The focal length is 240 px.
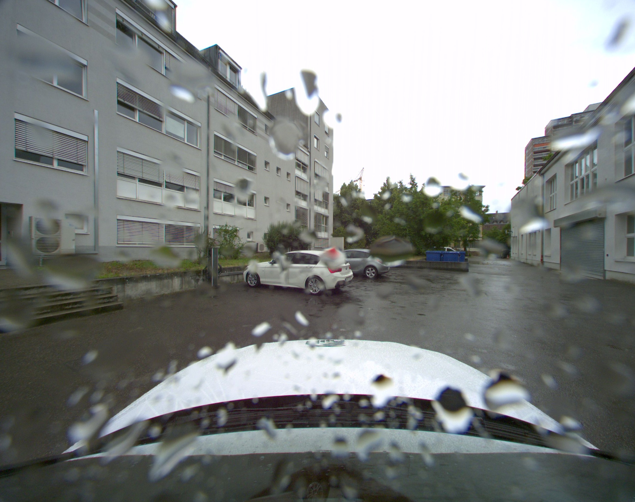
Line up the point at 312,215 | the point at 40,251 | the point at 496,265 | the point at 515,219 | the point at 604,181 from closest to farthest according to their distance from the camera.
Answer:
the point at 40,251 < the point at 604,181 < the point at 496,265 < the point at 312,215 < the point at 515,219

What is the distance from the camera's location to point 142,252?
11.8 metres

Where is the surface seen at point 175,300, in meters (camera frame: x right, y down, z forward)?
(-4.31, 1.46, 6.96)

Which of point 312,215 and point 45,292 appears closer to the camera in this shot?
point 45,292

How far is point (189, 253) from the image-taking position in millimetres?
14012

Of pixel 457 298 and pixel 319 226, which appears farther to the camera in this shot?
pixel 319 226

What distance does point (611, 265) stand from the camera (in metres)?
11.6

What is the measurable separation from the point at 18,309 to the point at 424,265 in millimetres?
17065

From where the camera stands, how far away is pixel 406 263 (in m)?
16.6

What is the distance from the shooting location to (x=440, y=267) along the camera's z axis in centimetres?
1545

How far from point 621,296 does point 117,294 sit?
14395 millimetres

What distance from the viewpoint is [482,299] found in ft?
23.3

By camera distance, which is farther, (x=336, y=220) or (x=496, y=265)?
(x=336, y=220)

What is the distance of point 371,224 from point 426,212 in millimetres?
20472

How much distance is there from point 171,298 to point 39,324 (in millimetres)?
2783

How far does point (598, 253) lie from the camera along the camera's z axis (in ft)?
41.6

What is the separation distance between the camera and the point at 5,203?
8.10 meters

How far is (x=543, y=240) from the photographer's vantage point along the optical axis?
21.3 m

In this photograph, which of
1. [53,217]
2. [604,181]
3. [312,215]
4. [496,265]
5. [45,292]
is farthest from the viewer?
[312,215]

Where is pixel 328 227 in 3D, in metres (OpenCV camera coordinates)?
(0.85, -2.98, 32.69)

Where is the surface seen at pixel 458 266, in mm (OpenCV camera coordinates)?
(8578, 1059, 14951)

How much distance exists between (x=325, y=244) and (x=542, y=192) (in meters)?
22.4

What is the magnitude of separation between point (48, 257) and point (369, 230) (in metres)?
39.6
